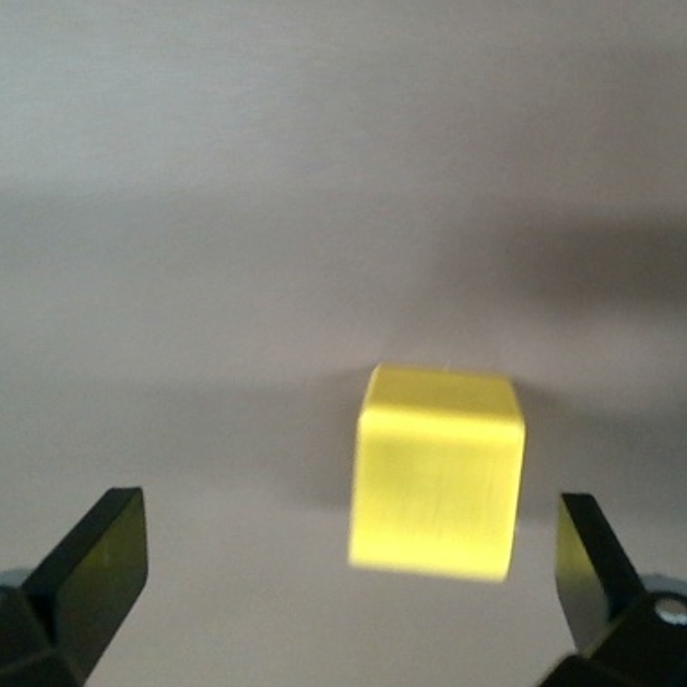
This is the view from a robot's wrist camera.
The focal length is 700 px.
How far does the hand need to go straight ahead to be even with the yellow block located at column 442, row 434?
Roughly 4.3 centimetres
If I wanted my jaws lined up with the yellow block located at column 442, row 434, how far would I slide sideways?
Right 2.2 centimetres
